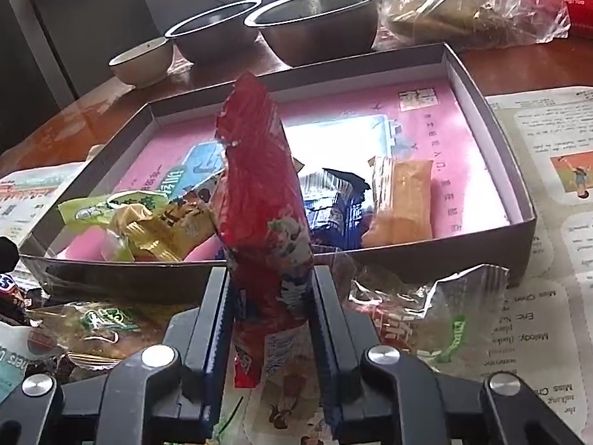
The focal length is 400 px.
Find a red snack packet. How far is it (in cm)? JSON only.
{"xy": [257, 202], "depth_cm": 9.6}
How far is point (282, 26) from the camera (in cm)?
39.3
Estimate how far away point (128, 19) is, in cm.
127.4
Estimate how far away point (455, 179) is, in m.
0.213
